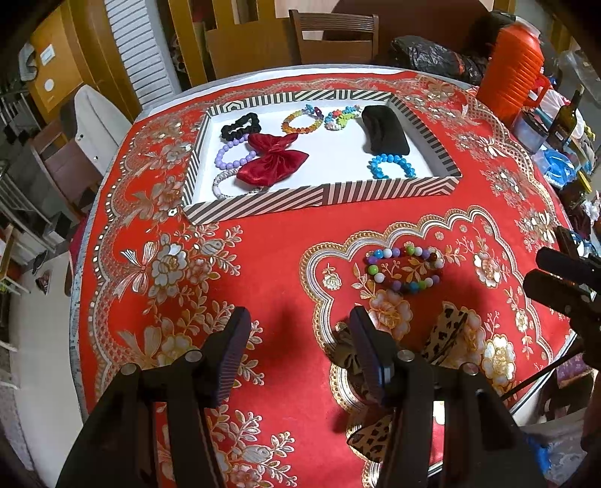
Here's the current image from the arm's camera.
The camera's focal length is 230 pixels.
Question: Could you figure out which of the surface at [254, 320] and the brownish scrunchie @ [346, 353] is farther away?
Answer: surface at [254, 320]

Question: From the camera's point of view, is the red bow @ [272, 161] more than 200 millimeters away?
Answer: Yes

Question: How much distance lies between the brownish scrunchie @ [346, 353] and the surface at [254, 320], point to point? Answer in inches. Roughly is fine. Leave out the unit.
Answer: 3

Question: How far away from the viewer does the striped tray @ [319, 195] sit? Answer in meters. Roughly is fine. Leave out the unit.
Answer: 0.23

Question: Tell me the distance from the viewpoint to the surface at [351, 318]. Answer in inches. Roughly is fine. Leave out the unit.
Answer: 4

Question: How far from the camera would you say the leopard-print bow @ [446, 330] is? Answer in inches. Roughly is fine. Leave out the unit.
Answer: 6

